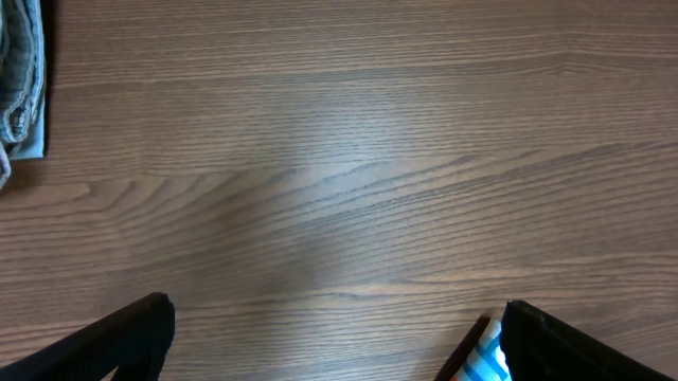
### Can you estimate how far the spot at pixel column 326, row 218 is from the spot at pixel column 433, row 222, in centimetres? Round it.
Straight line: 11 cm.

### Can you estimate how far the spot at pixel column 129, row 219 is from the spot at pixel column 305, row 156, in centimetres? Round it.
Straight line: 17 cm.

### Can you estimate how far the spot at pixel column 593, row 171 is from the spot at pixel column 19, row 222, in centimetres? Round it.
Straight line: 57 cm.

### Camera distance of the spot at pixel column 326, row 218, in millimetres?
About 336 mm from the camera.

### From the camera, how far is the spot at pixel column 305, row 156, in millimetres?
I'd say 333 mm.

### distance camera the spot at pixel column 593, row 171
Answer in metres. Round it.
The camera is 0.37 m from the spot at pixel column 593, row 171.

